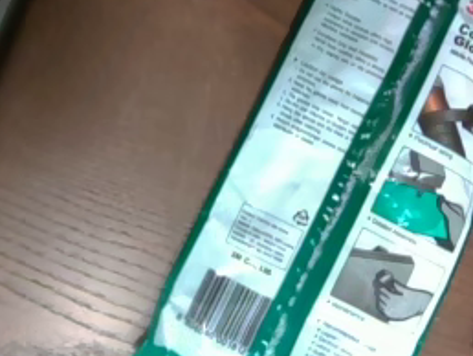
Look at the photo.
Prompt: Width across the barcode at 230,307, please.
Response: 3.5 centimeters

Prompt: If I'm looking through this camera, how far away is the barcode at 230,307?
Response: 30.2 centimeters

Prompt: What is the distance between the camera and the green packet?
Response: 30.5 centimeters

